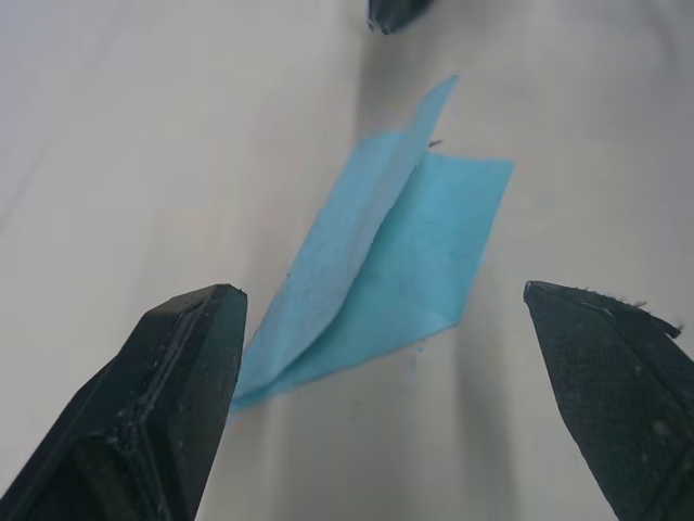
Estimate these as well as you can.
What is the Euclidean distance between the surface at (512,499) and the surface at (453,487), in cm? ~1.8 cm
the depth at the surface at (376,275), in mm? ~166 mm
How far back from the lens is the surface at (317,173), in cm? ~19.9 cm
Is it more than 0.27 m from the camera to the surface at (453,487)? No
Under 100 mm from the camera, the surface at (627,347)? Yes
